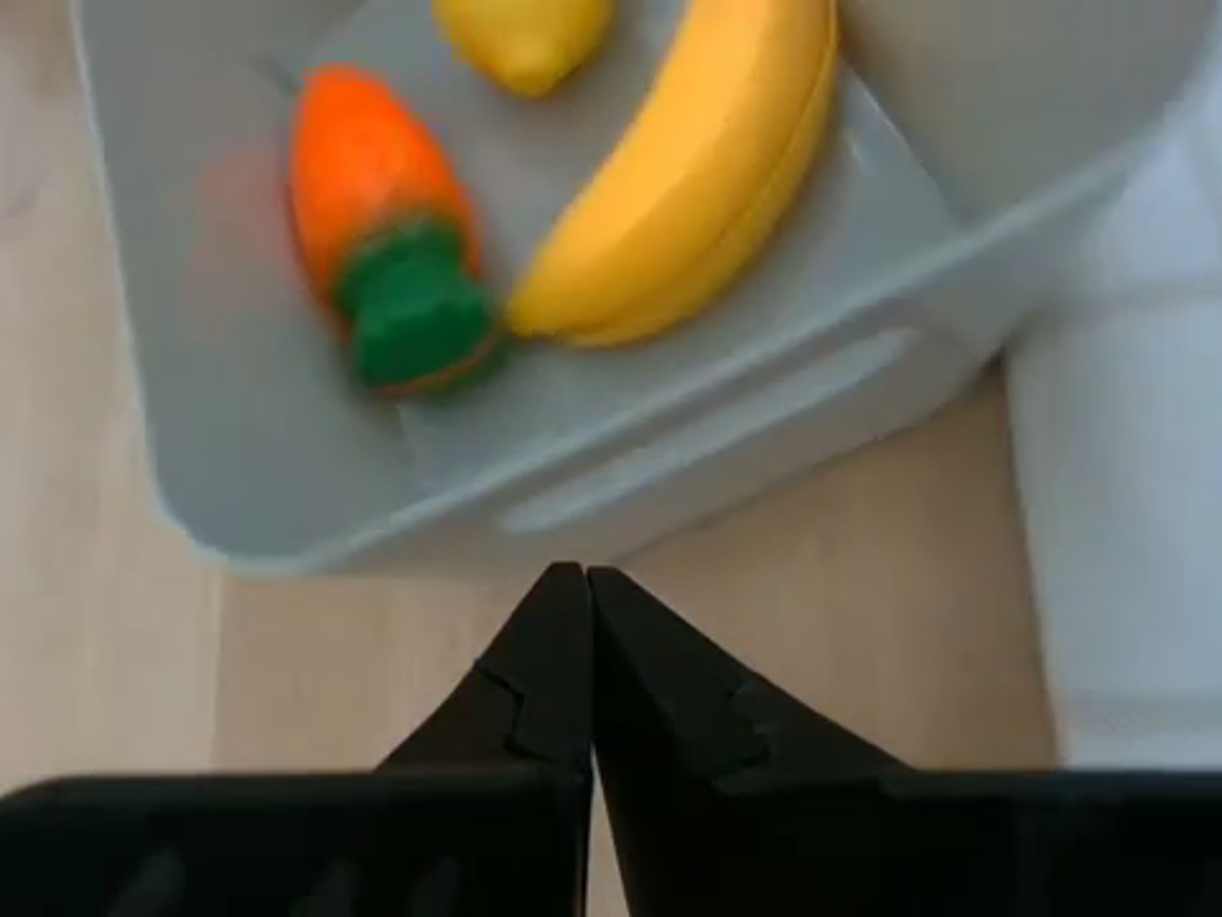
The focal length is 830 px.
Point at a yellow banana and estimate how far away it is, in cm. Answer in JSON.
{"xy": [698, 177], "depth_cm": 15.1}
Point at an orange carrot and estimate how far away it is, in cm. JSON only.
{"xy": [375, 187], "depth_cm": 17.2}
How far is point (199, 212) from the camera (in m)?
0.164
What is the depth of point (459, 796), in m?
0.035
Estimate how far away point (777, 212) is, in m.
0.164
